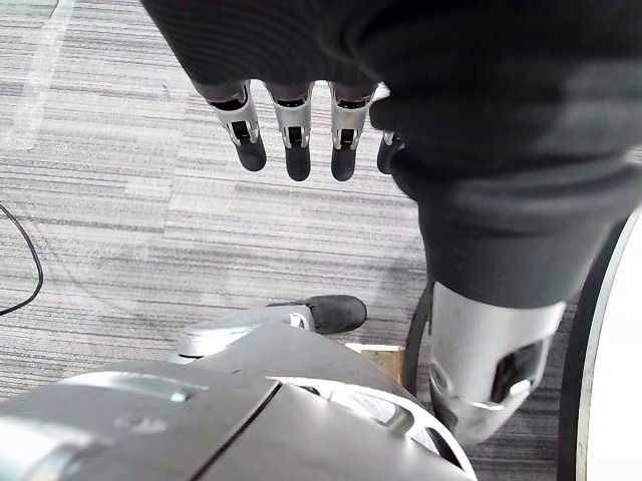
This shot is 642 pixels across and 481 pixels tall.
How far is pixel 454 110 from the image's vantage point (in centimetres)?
5.1

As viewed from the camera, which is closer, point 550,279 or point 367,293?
point 550,279

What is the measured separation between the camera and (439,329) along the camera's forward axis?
8.2 cm

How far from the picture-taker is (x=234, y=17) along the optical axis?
2.69 inches

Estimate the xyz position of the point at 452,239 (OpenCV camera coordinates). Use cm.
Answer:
(2.7, -0.2, 6.6)

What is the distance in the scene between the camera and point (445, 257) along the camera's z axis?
70 millimetres

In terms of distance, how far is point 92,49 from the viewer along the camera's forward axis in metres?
0.621

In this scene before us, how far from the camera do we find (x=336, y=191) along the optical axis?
1.880 feet

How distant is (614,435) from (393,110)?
0.258 meters

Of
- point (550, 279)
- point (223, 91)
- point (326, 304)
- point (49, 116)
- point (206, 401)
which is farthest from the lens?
point (49, 116)

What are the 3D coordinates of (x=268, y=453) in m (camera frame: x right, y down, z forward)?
(-0.015, 0.049, 0.074)

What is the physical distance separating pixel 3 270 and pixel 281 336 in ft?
2.191

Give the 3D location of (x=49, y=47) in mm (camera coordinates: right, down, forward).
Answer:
(-581, -421, 620)

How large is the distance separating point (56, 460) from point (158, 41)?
31.22 inches

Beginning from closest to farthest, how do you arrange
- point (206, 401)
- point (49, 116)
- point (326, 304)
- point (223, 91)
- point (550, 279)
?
point (550, 279) → point (206, 401) → point (223, 91) → point (326, 304) → point (49, 116)

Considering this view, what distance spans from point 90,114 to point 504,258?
0.780m

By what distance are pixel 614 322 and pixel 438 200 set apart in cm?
22.5

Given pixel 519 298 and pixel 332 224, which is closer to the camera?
pixel 519 298

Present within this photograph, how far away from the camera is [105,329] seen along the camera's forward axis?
0.526 metres

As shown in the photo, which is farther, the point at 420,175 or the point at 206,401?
the point at 206,401

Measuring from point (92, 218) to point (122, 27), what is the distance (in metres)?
0.416

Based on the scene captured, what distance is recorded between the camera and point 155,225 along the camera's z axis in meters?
0.557

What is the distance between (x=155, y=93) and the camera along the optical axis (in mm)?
606
